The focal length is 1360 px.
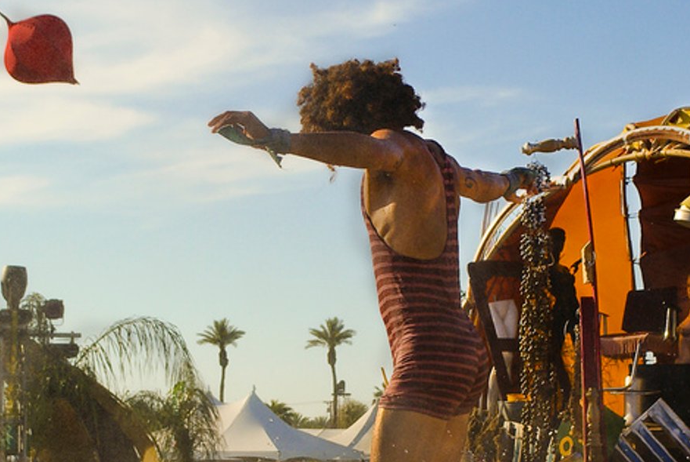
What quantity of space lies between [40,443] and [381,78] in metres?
13.5

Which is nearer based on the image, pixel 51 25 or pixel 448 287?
pixel 448 287

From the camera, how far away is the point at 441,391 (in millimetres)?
3808

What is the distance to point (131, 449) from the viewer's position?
1786 cm

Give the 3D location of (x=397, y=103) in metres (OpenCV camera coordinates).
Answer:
(0.16, -0.38, 4.10)

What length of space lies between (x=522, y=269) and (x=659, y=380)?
1293mm

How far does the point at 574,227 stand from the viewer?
15196 mm

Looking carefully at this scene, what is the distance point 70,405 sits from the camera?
56.9ft

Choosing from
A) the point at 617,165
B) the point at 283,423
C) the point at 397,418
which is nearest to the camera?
the point at 397,418

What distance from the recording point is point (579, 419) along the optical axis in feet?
29.1

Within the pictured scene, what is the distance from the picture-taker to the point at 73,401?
17.4 metres

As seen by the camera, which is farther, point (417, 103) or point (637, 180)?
point (637, 180)

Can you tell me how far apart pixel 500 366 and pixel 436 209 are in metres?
7.54

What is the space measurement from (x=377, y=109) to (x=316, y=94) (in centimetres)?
21

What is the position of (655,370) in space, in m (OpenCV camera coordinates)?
(2.27, 1.02, 9.87)

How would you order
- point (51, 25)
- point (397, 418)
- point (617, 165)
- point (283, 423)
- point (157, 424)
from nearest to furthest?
1. point (397, 418)
2. point (51, 25)
3. point (617, 165)
4. point (157, 424)
5. point (283, 423)

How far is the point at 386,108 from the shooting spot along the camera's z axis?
408cm

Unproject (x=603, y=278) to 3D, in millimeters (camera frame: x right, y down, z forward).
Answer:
(3018, 549, 15772)

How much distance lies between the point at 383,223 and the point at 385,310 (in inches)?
10.1

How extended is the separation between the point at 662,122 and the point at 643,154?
0.94 meters

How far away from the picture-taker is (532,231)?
28.5ft

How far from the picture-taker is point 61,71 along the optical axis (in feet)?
34.3

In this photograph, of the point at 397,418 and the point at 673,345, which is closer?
the point at 397,418
